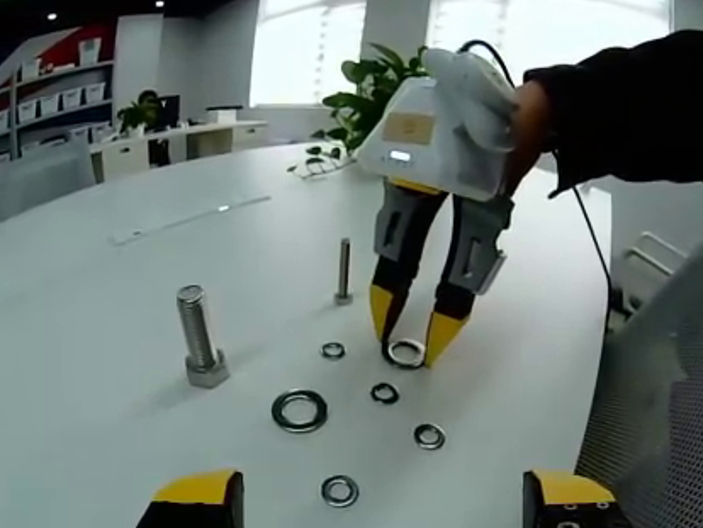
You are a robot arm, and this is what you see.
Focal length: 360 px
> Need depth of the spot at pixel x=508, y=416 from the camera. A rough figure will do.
21 cm.
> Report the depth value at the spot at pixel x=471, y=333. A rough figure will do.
30 cm.
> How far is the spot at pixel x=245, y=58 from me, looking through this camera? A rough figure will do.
390 cm.
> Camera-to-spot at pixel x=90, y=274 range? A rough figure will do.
36 cm.
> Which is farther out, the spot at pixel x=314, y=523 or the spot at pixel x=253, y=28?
The spot at pixel x=253, y=28.
